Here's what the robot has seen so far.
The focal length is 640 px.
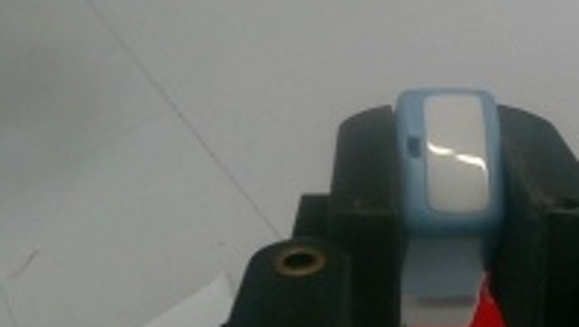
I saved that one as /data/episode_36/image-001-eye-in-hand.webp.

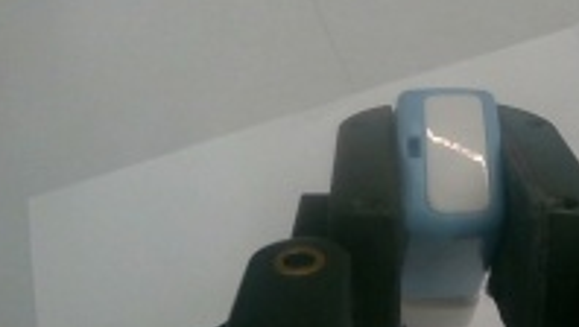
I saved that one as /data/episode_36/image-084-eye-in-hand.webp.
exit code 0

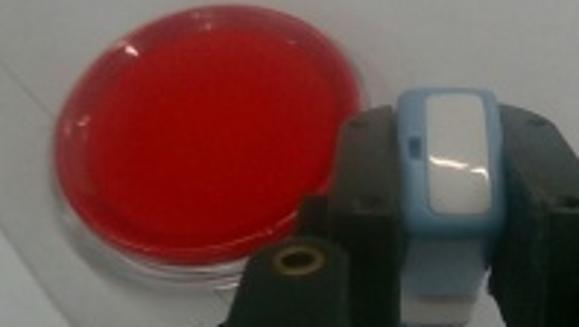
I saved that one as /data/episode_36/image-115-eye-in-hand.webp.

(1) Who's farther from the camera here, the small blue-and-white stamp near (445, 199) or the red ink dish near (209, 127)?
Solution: red ink dish
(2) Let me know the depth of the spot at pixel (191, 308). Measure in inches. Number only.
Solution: 6.1
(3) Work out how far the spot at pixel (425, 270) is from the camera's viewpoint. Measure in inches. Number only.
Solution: 3.6
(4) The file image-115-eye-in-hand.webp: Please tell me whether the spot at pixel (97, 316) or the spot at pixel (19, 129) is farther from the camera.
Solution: spot at pixel (19, 129)
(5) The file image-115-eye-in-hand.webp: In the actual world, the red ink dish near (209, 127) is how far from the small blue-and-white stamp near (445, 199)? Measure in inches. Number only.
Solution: 3.6
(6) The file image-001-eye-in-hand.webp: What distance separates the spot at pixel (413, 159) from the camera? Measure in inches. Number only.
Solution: 3.5
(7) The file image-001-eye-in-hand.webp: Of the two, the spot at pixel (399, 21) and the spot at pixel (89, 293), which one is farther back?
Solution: spot at pixel (399, 21)
